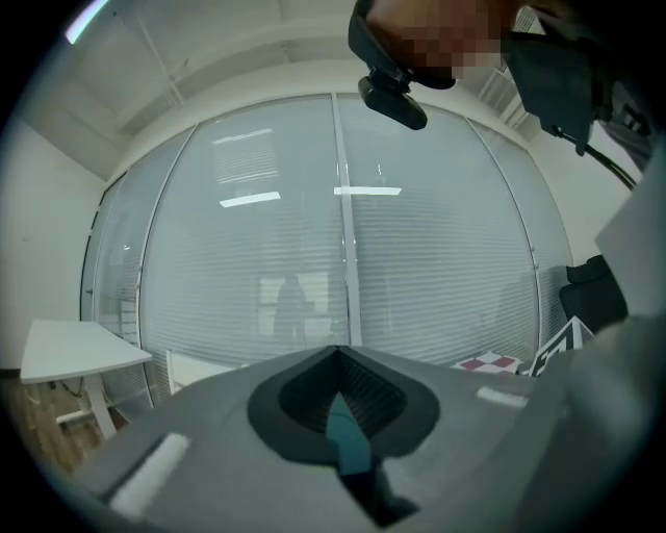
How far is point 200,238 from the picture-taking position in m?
0.536

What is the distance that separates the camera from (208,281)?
505mm

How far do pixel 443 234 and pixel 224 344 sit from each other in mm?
928

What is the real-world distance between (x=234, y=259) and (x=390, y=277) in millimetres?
562

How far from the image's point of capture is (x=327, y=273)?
1.696 feet

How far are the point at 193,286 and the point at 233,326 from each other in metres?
0.247

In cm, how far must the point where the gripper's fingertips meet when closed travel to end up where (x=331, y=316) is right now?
39.8

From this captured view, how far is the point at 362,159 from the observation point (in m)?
0.606

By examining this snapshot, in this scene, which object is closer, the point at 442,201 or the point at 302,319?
the point at 302,319

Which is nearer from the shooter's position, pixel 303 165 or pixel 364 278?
pixel 364 278

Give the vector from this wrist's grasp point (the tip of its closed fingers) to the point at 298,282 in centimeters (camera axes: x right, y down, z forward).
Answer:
(-12.8, -0.4, 40.1)

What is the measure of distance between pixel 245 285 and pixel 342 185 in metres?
0.521

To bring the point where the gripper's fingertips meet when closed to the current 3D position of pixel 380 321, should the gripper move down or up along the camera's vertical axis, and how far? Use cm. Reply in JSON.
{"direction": "down", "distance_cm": 12.2}

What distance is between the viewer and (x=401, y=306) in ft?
1.630

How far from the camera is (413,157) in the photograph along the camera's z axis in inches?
24.12

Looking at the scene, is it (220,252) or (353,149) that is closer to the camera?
(220,252)

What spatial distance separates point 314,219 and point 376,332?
1.463 ft

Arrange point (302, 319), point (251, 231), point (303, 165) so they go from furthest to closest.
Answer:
point (303, 165) > point (251, 231) > point (302, 319)

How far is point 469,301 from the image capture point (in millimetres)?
494

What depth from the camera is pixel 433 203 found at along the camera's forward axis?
0.566 metres

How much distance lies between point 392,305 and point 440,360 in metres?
0.291

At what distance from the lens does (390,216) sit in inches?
21.85

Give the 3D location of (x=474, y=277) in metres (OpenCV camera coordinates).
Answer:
(0.562, 0.039, 0.510)

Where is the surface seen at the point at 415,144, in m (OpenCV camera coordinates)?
(0.419, -0.639, 0.632)

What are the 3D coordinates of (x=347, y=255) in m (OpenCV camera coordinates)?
(0.042, -0.041, 0.516)

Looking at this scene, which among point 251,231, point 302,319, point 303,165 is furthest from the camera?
point 303,165

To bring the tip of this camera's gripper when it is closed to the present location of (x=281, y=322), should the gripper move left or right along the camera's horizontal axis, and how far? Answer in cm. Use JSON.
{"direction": "left", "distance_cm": 18.3}
